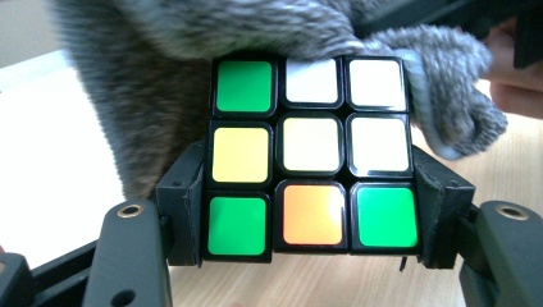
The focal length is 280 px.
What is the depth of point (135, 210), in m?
0.073
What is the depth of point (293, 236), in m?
0.080
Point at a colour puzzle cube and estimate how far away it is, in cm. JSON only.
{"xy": [310, 188], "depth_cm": 8.3}
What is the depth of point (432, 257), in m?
0.077
